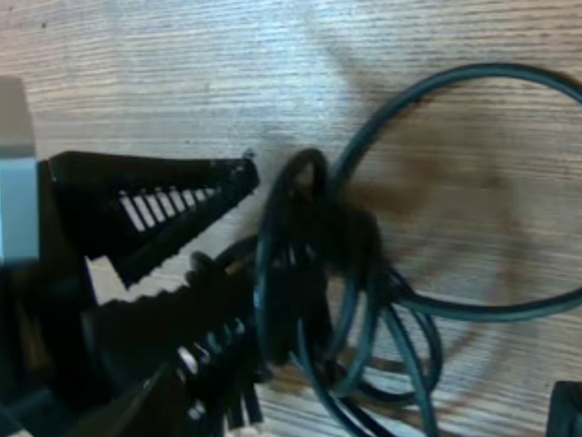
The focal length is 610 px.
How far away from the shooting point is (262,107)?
292 millimetres

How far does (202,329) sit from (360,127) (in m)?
0.114

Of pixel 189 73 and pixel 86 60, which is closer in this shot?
pixel 189 73

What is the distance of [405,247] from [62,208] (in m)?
0.139

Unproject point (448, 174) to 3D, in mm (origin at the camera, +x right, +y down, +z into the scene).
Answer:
(66, -18, 245)

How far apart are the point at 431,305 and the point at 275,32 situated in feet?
0.463

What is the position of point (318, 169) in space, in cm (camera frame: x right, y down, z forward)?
(1.3, -2.2, 27.3)

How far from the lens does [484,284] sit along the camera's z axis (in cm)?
24.7

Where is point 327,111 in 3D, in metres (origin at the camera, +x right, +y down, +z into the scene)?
(0.017, -0.048, 0.271)

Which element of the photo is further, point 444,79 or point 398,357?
point 398,357

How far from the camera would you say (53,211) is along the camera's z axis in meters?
0.223

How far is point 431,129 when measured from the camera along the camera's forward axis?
244 mm

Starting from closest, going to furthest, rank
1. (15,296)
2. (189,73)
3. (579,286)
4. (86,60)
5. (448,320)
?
(15,296) → (579,286) → (448,320) → (189,73) → (86,60)

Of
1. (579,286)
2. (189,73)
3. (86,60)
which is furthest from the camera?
(86,60)

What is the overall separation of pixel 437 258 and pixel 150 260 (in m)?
0.123

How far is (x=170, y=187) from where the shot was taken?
0.251m

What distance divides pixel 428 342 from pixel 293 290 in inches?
3.28

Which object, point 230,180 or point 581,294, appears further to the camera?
point 230,180

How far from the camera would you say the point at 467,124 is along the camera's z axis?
235 millimetres

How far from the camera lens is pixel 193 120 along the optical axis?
31.9 centimetres

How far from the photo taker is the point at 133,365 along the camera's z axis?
0.183 metres

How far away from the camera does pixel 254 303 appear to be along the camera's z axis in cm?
20.9
